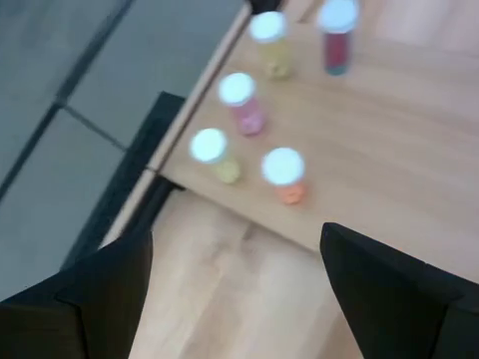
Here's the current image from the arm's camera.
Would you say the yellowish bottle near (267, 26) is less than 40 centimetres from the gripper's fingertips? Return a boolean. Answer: true
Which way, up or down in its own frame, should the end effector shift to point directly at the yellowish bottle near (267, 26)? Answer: up
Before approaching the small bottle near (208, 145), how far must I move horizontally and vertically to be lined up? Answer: left 0.9 centimetres, up 0.1 centimetres
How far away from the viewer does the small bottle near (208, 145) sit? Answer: 23.6 centimetres
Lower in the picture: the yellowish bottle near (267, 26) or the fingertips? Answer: the fingertips
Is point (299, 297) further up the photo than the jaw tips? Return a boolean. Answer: false
